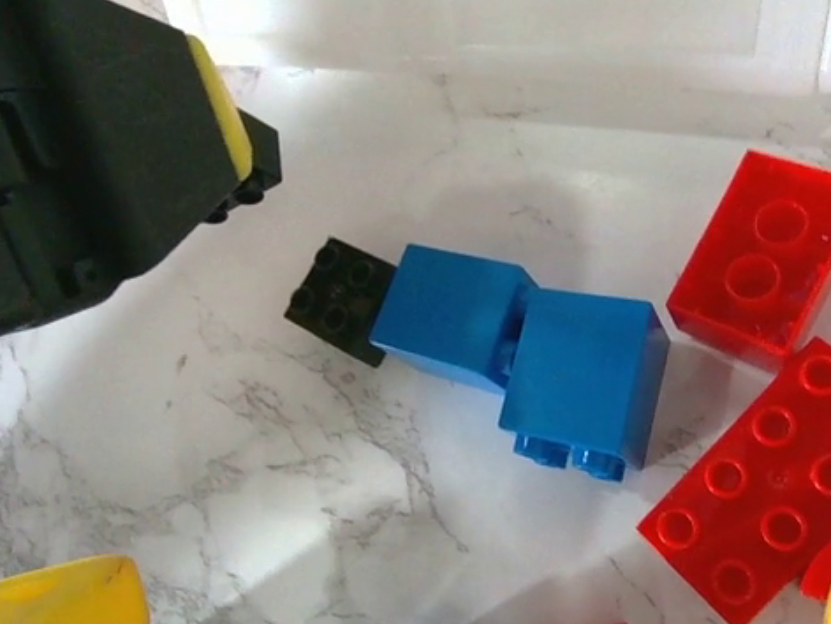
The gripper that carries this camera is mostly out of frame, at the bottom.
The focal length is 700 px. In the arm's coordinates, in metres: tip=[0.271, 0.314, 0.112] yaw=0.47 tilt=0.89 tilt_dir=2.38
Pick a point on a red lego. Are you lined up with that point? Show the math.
Red lego: at (828, 430)
Where the gripper would land if lowered vertically: (638, 607)
Gap right in the image ~ 0.050 m
Gap up in the image ~ 0.036 m
Image right, in the arm's axes = (cos(yaw), sin(yaw)) = (cos(0.47), sin(0.47)) = (0.892, 0.453)
Image up, in the arm's axes = (-sin(yaw), cos(yaw)) = (-0.453, 0.892)
Move = gap right * image right + gap up * image up = 0.050 * (0.892, 0.453) + 0.036 * (-0.453, 0.892) = (0.028, 0.055) m
Target = tip + move = (0.271, 0.314) + (0.028, 0.055) = (0.299, 0.369) m
Distance to move = sqrt(0.028**2 + 0.055**2) = 0.062 m
Lined up (within 0.02 m)? 0.062 >= 0.02, so no
